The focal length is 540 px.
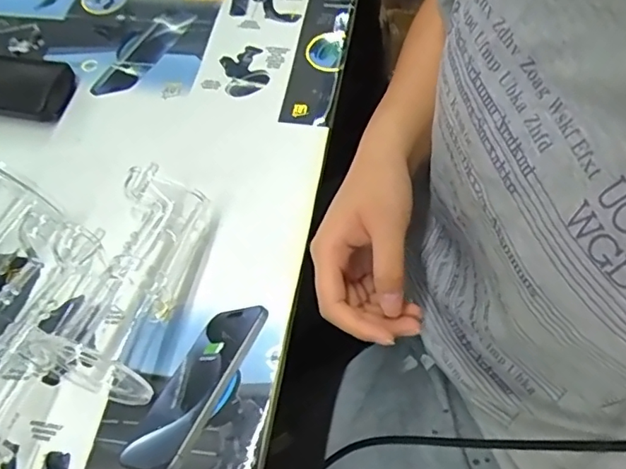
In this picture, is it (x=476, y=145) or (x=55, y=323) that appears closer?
(x=476, y=145)

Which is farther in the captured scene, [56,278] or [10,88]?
[10,88]

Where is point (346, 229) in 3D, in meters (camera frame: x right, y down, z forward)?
(0.021, -0.003, 0.336)

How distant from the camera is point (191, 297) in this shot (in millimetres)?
351

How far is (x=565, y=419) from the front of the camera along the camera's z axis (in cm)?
35.2

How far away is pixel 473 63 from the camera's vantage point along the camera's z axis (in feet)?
0.98

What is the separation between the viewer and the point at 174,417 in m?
0.32

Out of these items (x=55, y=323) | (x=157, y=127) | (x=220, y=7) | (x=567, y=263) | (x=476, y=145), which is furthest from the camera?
(x=220, y=7)

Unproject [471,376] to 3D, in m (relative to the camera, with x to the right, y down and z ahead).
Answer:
(0.116, 0.104, 0.394)

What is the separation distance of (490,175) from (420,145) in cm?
10.0

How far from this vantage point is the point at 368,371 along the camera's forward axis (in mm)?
501

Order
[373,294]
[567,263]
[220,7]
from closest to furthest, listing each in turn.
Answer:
[567,263], [373,294], [220,7]

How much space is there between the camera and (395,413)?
44.5cm

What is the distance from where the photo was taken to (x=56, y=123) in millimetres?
428

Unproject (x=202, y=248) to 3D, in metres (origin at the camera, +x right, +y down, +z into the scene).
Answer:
(-0.076, 0.009, 0.368)

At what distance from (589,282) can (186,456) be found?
230 millimetres

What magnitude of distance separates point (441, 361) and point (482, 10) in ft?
0.82

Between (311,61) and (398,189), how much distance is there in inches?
6.47

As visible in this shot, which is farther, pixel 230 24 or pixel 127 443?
pixel 230 24

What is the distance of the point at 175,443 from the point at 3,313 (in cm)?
12.6

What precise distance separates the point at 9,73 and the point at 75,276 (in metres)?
0.21

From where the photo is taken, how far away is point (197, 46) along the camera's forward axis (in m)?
0.45

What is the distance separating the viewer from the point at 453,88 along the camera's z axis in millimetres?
323
